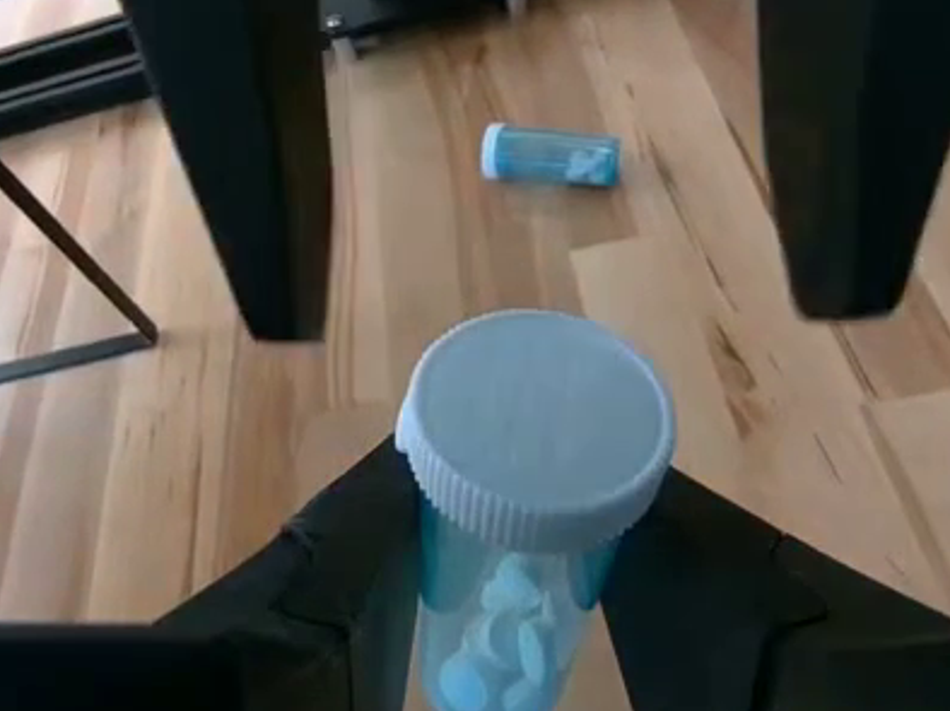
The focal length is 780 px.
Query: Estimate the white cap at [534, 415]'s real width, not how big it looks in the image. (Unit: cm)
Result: Around 2.7 centimeters.
